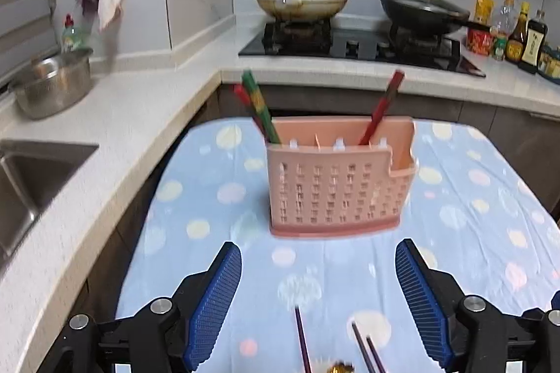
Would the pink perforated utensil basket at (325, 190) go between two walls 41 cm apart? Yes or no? Yes.
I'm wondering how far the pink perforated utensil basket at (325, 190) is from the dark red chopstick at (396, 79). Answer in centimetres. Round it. Approx. 16 cm.
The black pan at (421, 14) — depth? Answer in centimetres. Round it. Approx. 83 cm.
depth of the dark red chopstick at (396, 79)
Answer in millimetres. Approx. 351 mm.
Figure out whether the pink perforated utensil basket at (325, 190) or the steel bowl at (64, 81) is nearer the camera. The pink perforated utensil basket.
